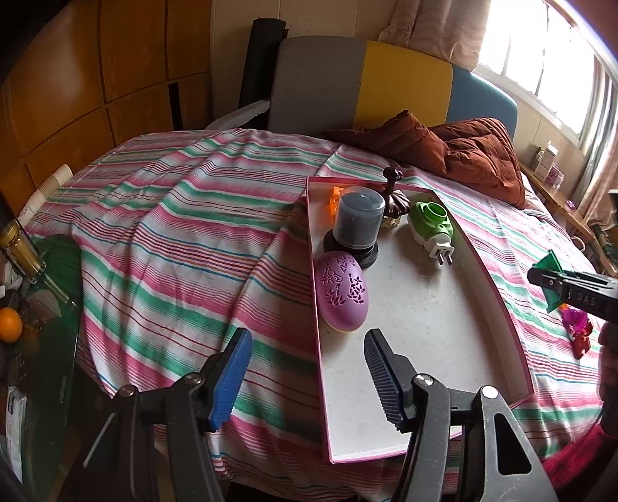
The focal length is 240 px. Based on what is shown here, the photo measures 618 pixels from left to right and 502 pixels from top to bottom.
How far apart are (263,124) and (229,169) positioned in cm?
75.4

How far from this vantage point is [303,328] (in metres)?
0.19

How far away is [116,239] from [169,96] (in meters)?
1.01

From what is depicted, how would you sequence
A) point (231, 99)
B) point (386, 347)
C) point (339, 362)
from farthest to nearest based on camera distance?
point (231, 99)
point (339, 362)
point (386, 347)

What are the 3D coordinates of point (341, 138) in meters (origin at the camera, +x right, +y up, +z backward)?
(0.075, 0.285, -0.456)

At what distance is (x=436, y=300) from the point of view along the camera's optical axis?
8.16 inches

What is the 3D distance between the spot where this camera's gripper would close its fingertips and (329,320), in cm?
4.2

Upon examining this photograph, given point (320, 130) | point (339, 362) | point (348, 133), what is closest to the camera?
point (339, 362)

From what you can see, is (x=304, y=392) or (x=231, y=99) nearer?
(x=304, y=392)

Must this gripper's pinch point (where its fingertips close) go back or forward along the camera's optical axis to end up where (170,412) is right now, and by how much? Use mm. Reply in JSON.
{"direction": "back", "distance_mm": 76}

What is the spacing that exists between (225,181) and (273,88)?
80.4 cm

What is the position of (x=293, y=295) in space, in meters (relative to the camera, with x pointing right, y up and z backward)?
(-0.011, -0.023, -0.204)

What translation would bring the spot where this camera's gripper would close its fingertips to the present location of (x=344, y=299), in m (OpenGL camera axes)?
(0.027, 0.013, -0.039)

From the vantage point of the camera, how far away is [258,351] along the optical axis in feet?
0.55

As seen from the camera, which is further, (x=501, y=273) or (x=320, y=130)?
(x=320, y=130)

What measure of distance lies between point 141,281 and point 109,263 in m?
0.07

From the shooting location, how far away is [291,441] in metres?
0.13

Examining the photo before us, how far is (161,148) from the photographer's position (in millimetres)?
451

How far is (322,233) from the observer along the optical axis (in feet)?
0.84

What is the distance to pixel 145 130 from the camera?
721 millimetres

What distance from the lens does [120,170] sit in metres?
0.39

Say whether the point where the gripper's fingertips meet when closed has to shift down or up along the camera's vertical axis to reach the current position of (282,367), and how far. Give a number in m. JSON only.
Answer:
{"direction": "down", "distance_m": 0.036}

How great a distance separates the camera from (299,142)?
442 mm

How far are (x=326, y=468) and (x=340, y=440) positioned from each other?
0.078 feet

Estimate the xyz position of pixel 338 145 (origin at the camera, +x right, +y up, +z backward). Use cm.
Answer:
(6.5, 26.0, -44.5)

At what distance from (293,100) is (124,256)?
94.0 centimetres

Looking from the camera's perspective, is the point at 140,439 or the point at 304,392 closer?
the point at 140,439
